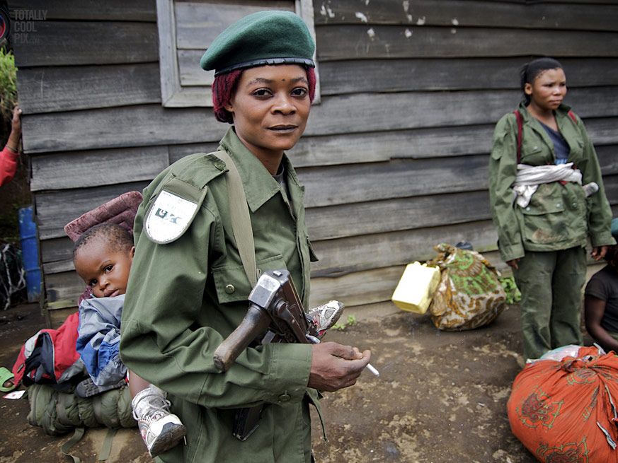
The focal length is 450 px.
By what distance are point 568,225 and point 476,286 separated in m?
1.05

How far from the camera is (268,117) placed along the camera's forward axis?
1234 millimetres

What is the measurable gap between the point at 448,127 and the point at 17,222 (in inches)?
271

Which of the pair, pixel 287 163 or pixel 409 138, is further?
pixel 409 138

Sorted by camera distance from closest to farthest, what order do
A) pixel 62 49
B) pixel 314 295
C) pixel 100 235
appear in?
pixel 100 235 < pixel 62 49 < pixel 314 295

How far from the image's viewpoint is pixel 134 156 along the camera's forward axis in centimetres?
371

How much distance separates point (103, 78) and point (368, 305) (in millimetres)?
3069

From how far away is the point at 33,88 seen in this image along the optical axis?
3.45 metres

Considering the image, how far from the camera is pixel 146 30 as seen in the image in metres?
3.58

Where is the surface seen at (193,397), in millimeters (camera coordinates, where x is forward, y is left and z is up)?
(1013, 258, -372)

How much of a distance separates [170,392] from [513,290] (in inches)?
175

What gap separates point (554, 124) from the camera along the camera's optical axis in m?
3.23

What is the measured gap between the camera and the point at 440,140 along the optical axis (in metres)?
4.47

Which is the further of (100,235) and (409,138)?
(409,138)

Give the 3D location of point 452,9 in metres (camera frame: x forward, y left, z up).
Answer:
(4.35, -1.39, 2.15)

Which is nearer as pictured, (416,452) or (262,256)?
(262,256)

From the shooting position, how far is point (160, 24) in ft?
11.7

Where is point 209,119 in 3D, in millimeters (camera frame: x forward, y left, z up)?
(3838, 845, 948)

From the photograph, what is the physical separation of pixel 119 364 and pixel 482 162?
12.5 ft

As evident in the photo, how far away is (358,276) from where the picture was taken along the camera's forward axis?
14.4ft

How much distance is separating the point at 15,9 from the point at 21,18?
2.6 inches

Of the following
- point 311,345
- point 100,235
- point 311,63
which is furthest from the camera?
point 100,235

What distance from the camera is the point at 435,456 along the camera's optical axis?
8.46 ft
